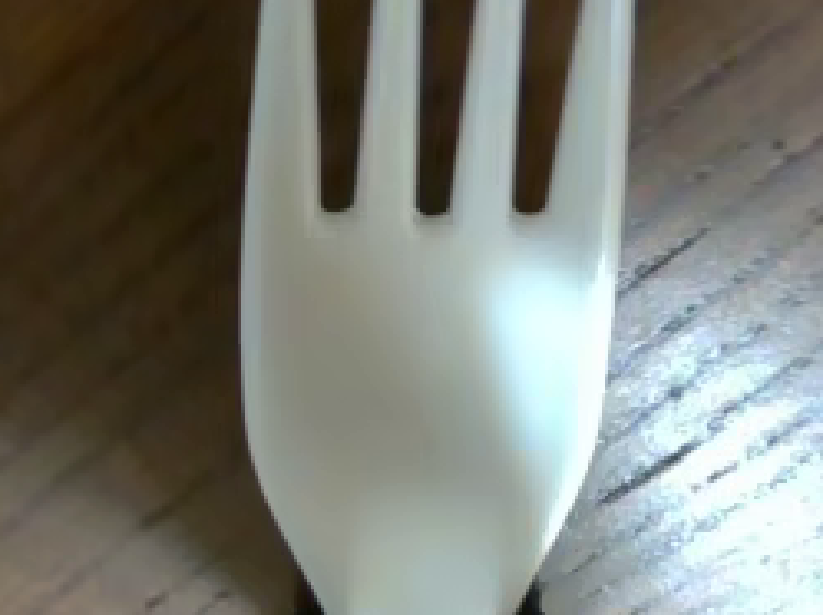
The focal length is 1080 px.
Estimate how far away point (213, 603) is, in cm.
9.4
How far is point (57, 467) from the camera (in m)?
0.086
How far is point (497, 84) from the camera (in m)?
0.069
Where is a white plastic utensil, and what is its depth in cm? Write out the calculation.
Pixel: (424, 319)
Edges: (242, 370), (601, 392)
Size in the image = √((601 − 242)² + (392 − 370)²) = 360 px
Physical size ≈ 2.6 cm
Depth = focal length × physical size / size in the image = 1080 × 2.6 / 360 = 7.8 cm
